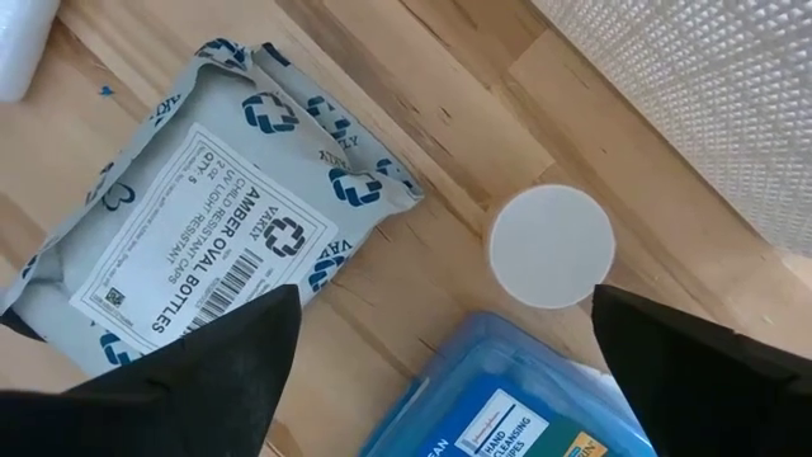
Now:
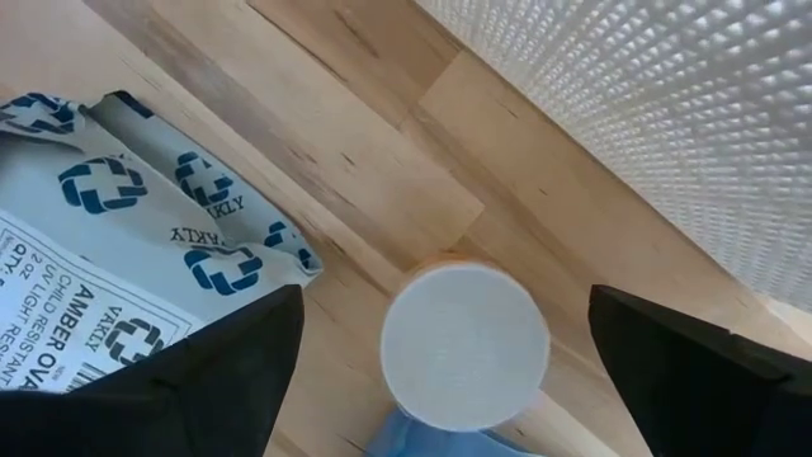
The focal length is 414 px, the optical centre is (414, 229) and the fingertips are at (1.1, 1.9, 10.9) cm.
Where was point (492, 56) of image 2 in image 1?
[578, 34]
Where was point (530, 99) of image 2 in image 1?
[603, 73]
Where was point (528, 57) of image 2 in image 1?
[612, 36]
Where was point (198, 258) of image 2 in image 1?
[338, 174]
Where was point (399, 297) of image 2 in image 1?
[500, 214]
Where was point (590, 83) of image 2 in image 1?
[663, 57]
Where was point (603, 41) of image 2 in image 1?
[683, 24]
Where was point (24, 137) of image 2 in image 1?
[222, 71]
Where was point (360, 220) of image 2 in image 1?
[451, 162]
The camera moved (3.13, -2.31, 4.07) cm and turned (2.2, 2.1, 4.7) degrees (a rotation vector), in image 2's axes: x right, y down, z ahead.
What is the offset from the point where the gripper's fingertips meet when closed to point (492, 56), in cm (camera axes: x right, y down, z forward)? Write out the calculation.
Match in image 1: (578, 34)
Lens distortion: small
Corrected for the turn = (578, 34) rotated by (-2.2, -2.1, -4.7) degrees = (543, 44)
Parallax in x = 543 - 492 = 51 px
Pixels from centre = 543 - 414 = 129 px
Depth = (focal length * move right - pixels from centre * move ahead) / parallax = (414 * 3.13 - 129 * 4.07) / 51 = (1295.82 - 525.03) / 51 = 770.79 / 51 = 15.1 cm
Right of the camera = (x - centre x) * depth / focal length = (492 - 414) * 15.1 / 414 = 2.8 cm
Down from the camera = (y - centre y) * depth / focal length = (56 - 229) * 15.1 / 414 = -6.3 cm
From the fingertips = (right, down, depth) - fingertips = (2.8, -6.3, 15.1) - (1.1, 1.9, 10.9) = (1.7, -8.2, 4.2) cm
Between the fingers? no
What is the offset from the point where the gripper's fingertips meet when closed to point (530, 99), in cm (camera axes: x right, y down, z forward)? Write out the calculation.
Match in image 1: (603, 73)
Lens distortion: small
Corrected for the turn = (603, 73) rotated by (-2.2, -2.1, -4.7) degrees = (570, 79)
Parallax in x = 570 - 530 = 40 px
Pixels from centre = 570 - 414 = 156 px
Depth = (focal length * move right - pixels from centre * move ahead) / parallax = (414 * 3.13 - 156 * 4.07) / 40 = (1295.82 - 634.92) / 40 = 660.9 / 40 = 16.5 cm
Right of the camera = (x - centre x) * depth / focal length = (530 - 414) * 16.5 / 414 = 4.6 cm
Down from the camera = (y - centre y) * depth / focal length = (99 - 229) * 16.5 / 414 = -5.2 cm
From the fingertips = (right, down, depth) - fingertips = (4.6, -5.2, 16.5) - (1.1, 1.9, 10.9) = (3.5, -7.1, 5.6) cm
Between the fingers? no
